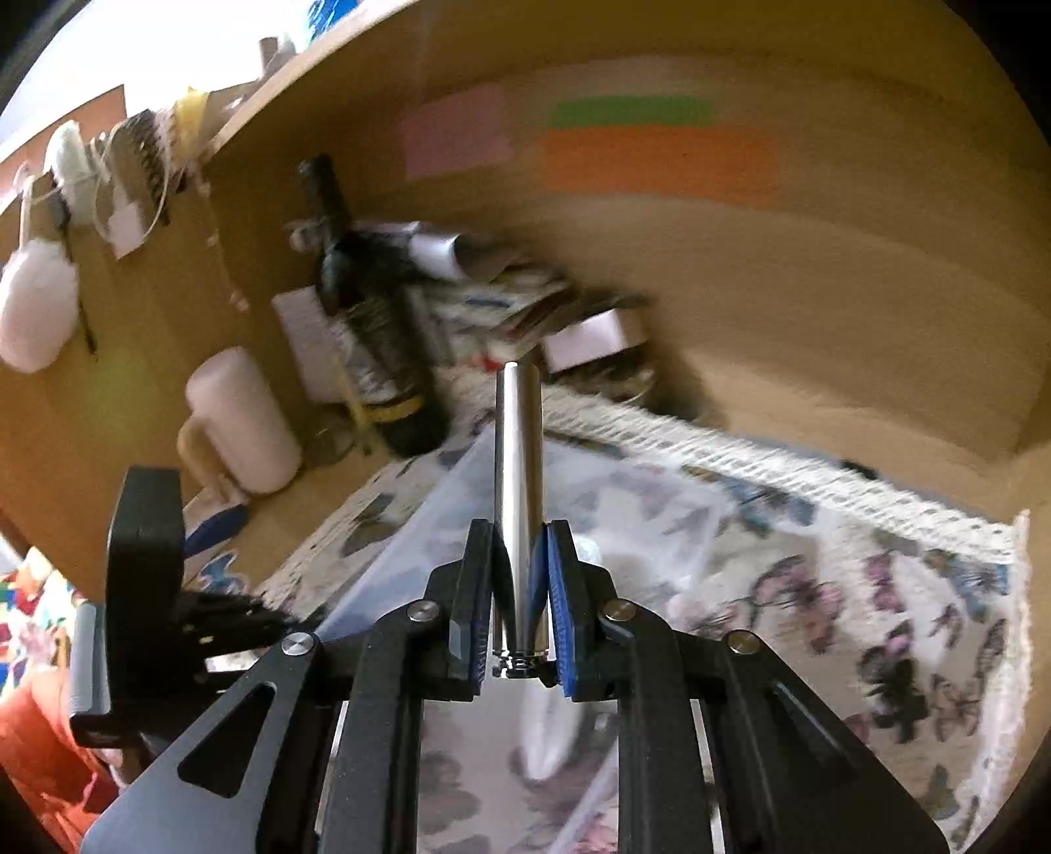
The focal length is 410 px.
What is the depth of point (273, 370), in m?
0.398
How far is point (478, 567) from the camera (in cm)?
9.3
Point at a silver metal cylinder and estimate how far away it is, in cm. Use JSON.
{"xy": [519, 561], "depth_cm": 10.4}
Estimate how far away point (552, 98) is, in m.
0.260
